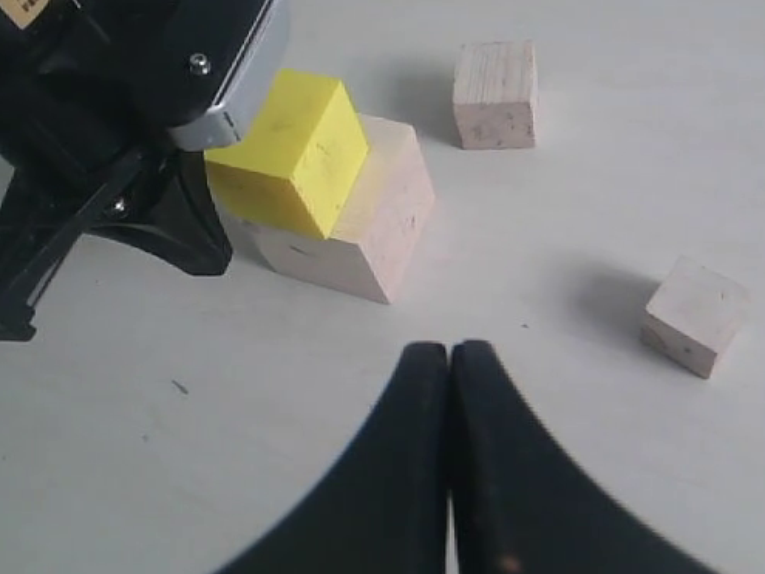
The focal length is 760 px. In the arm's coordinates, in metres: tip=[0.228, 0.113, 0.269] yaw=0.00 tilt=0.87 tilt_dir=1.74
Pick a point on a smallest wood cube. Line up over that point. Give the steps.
Smallest wood cube: pixel (495, 93)
Spot straight below the gripper: (544, 542)
Gap right in the image: about -0.014 m
Gap up in the image: about 0.247 m
Image right, in the arm's axes = (cos(yaw), sin(yaw)) = (cos(0.00), sin(0.00)) = (1.000, 0.000)
Image up, in the arm's axes = (-sin(yaw), cos(yaw)) = (0.000, 1.000)
Move = gap right * image right + gap up * image up = -0.014 * (1.000, 0.000) + 0.247 * (0.000, 1.000) = (-0.014, 0.247) m
Goal = tip + move = (0.228, 0.113) + (-0.014, 0.247) = (0.214, 0.360) m
Distance to move = sqrt((-0.014)^2 + 0.247^2) = 0.247 m
Already lined up (within 0.02 m)? 0.247 >= 0.02, so no
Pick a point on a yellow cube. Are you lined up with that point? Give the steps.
Yellow cube: pixel (289, 177)
Spot straight below the gripper: (544, 542)
Gap right in the image: about -0.102 m
Gap up in the image: about 0.143 m
Image right, in the arm's axes = (cos(yaw), sin(yaw)) = (cos(0.00), sin(0.00)) = (1.000, 0.000)
Image up, in the arm's axes = (-sin(yaw), cos(yaw)) = (0.000, 1.000)
Move = gap right * image right + gap up * image up = -0.102 * (1.000, 0.000) + 0.143 * (0.000, 1.000) = (-0.102, 0.143) m
Goal = tip + move = (0.228, 0.113) + (-0.102, 0.143) = (0.126, 0.256) m
Distance to move = sqrt((-0.102)^2 + 0.143^2) = 0.176 m
Lined up (within 0.02 m)? 0.176 >= 0.02, so no
